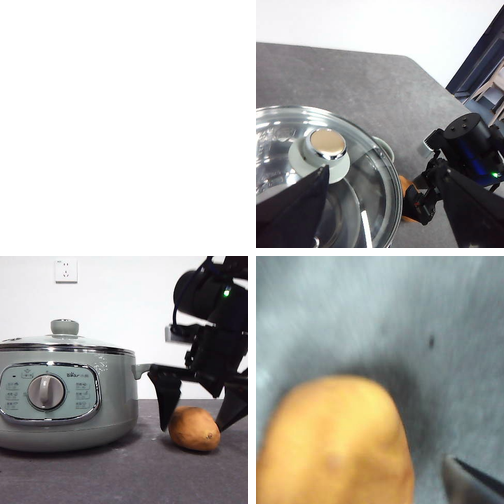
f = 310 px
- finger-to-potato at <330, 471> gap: 35 millimetres
